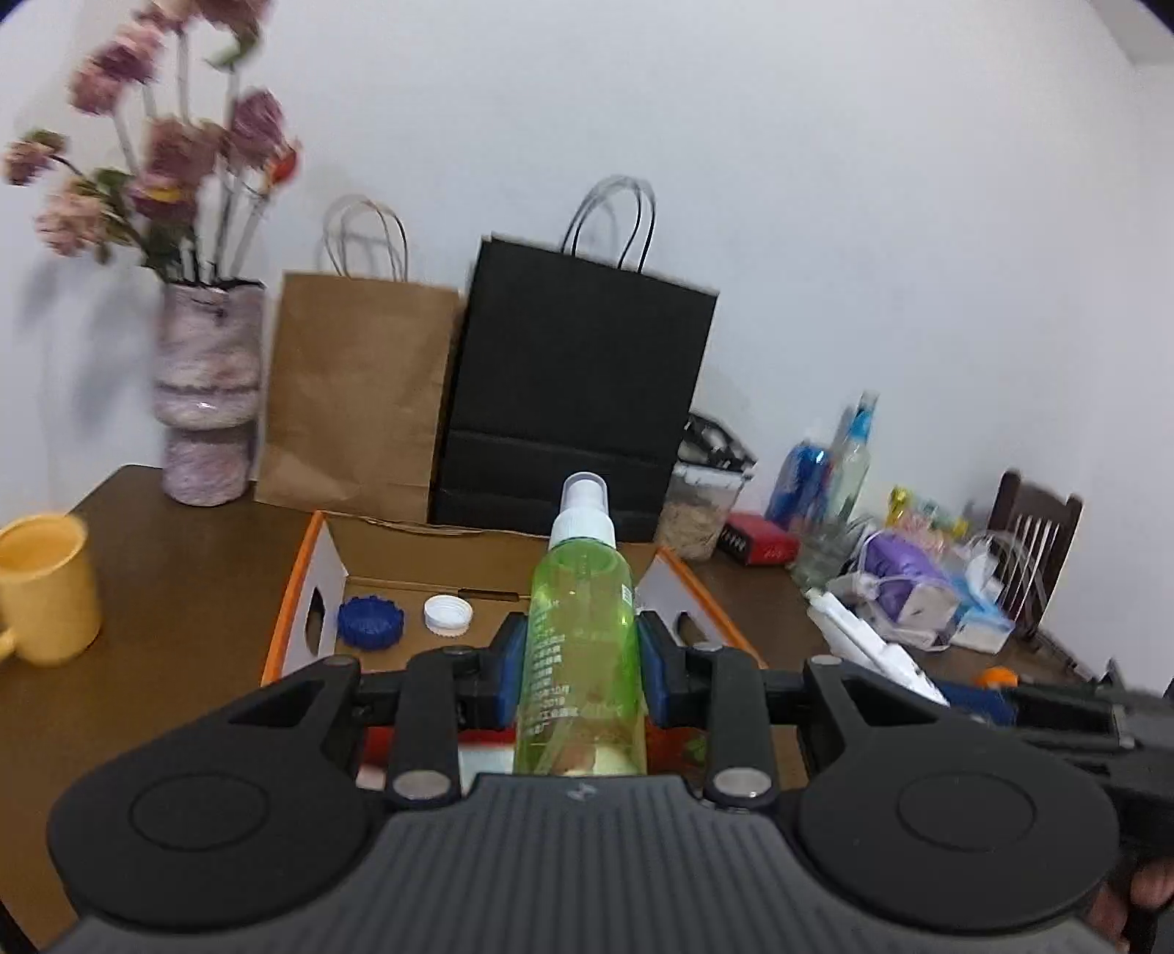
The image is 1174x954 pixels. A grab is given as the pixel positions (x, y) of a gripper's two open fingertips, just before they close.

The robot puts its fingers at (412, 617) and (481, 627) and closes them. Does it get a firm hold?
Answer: Yes

